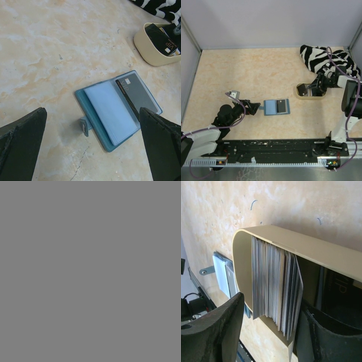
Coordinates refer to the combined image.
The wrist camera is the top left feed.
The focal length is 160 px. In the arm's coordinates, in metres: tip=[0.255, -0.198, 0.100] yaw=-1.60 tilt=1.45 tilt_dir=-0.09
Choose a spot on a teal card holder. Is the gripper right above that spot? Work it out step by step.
Teal card holder: pixel (107, 113)
Going straight down, the gripper lands at: (62, 137)
Error right in the picture ≈ 0.062 m
Error up in the picture ≈ 0.042 m
Picture right, in the arm's axes = (cos(yaw), sin(yaw)) = (cos(-1.60), sin(-1.60)) = (-0.029, -1.000)
Picture up, in the arm's axes = (-sin(yaw), cos(yaw)) = (1.000, -0.029)
Move = error right × picture right + error up × picture up = 0.062 × (-0.029, -1.000) + 0.042 × (1.000, -0.029) = (0.040, -0.063) m
New position = tip + move = (0.255, -0.198) + (0.040, -0.063) = (0.295, -0.261) m
Length of the move = √(0.040² + (-0.063)²) = 0.075 m
Lined up (within 0.02 m)? 0.075 ≥ 0.02, so no
